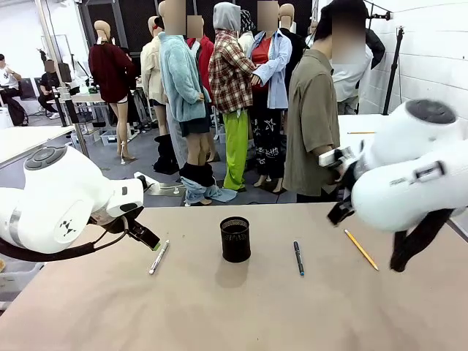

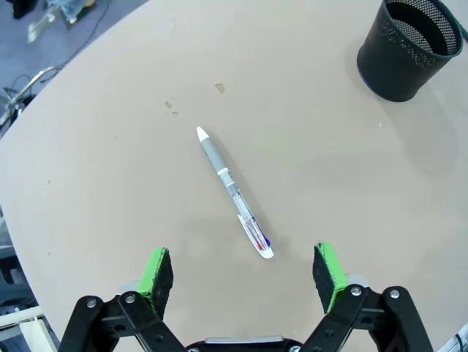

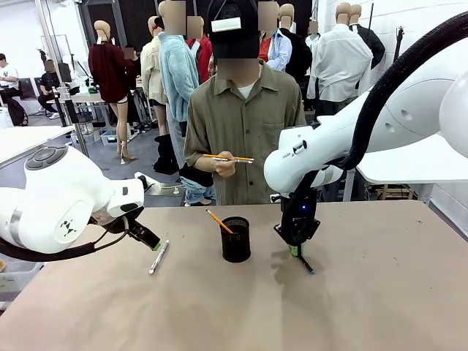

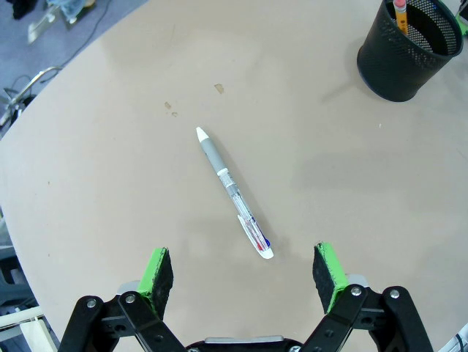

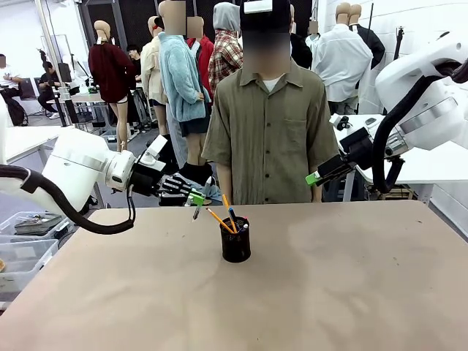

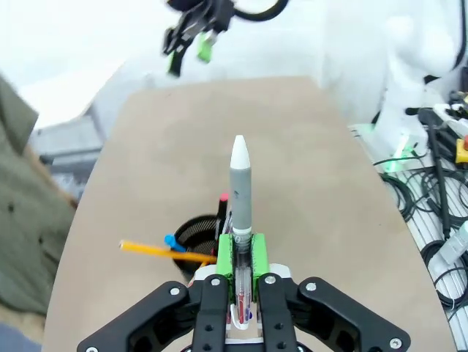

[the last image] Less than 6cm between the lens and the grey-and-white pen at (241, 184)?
no
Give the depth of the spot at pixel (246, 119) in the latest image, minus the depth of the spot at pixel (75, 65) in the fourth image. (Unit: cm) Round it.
32cm
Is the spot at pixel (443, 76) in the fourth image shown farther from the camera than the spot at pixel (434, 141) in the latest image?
no
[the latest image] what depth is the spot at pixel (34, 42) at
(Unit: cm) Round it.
~133cm
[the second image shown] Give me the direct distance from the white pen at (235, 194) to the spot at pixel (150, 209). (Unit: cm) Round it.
~9cm
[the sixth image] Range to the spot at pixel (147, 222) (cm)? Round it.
~42cm
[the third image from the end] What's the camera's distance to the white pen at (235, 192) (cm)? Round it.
~24cm
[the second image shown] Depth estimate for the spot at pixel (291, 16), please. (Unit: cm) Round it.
~26cm
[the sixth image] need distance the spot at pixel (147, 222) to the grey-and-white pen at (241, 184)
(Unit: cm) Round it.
~34cm
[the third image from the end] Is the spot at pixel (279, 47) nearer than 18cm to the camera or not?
no
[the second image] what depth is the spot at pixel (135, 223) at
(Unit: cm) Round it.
~26cm
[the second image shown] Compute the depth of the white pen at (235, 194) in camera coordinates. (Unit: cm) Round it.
~24cm
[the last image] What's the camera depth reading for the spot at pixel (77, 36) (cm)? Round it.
~138cm
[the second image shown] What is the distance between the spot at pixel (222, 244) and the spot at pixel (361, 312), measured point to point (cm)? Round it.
~17cm
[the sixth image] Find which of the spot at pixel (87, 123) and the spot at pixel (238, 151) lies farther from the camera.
the spot at pixel (87, 123)
